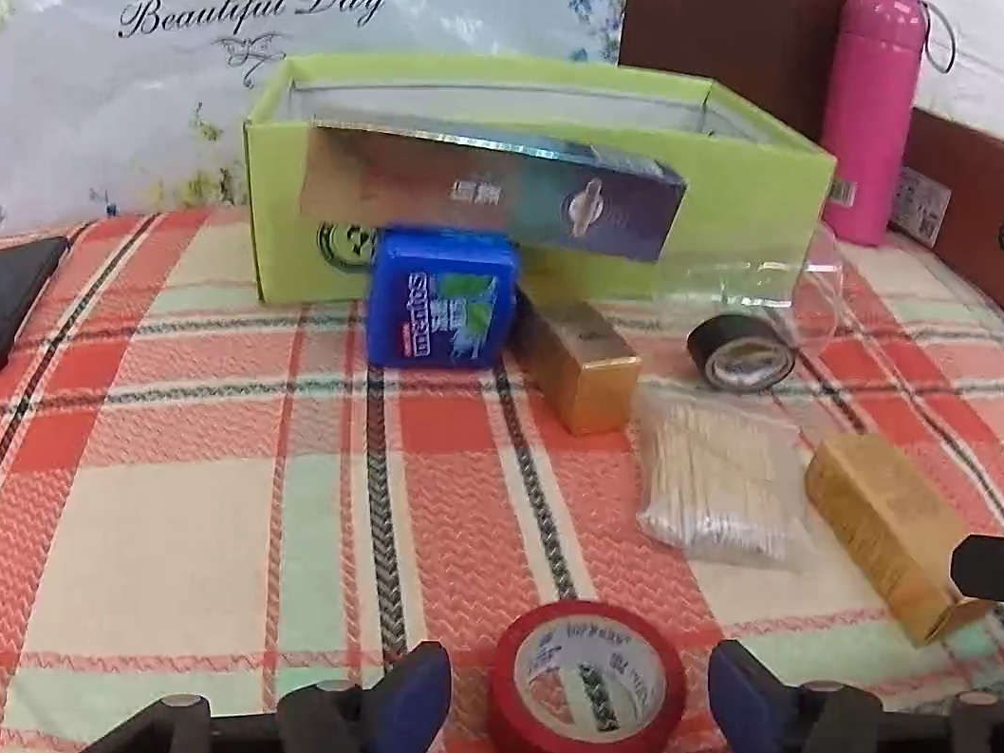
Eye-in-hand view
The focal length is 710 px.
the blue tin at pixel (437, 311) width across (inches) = 2.2
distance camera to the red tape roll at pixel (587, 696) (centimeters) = 17.1
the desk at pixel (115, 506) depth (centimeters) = 19.2
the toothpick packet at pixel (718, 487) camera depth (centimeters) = 22.9
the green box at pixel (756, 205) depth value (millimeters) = 315
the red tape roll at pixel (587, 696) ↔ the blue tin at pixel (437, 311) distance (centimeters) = 15.3
